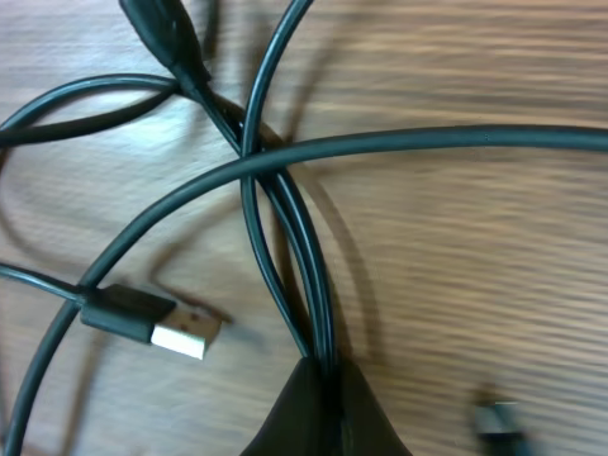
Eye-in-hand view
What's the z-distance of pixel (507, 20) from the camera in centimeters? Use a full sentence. The range from the camera to pixel (507, 20) is 8.1cm.
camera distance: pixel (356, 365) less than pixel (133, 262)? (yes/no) yes
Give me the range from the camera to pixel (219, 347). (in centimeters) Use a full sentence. The z-distance from the camera to pixel (219, 347) is 10.5cm.
